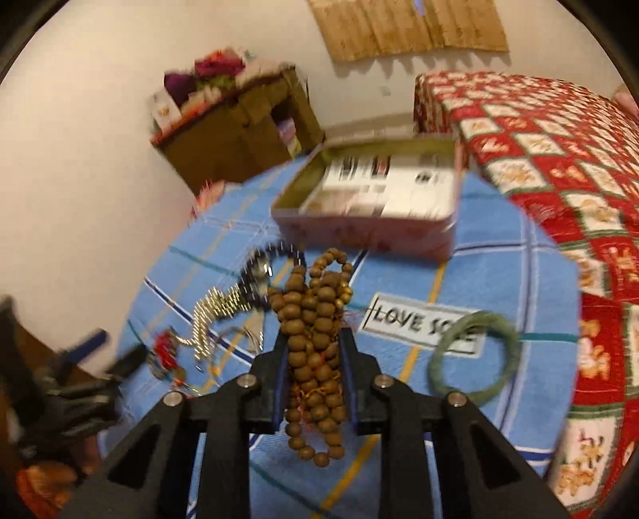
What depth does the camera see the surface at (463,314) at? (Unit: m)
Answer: about 0.155 meters
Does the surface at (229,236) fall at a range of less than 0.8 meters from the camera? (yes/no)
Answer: yes
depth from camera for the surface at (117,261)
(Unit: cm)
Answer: about 92.4 centimeters
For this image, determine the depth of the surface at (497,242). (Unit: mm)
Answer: about 165 millimeters
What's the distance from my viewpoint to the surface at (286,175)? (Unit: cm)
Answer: about 41.0 centimeters
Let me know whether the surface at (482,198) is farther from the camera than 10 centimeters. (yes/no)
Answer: yes
